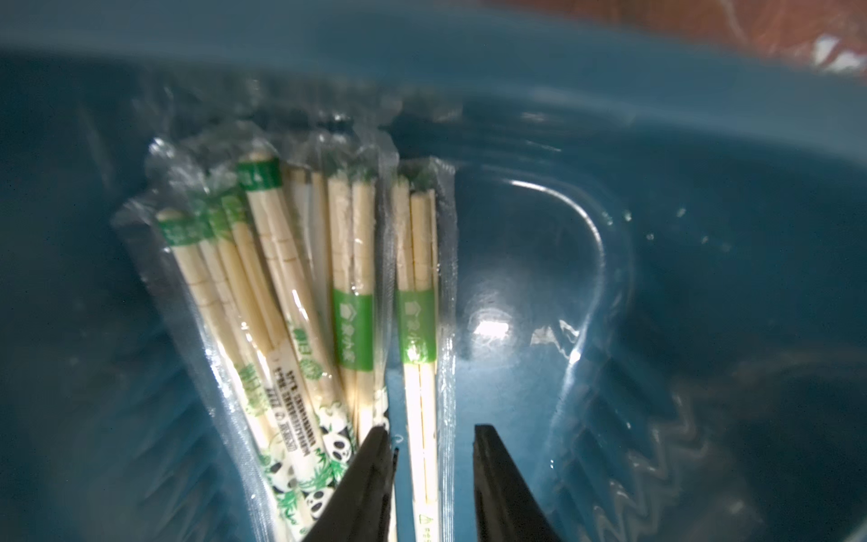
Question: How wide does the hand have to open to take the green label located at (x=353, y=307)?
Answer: Roughly 1.1 centimetres.

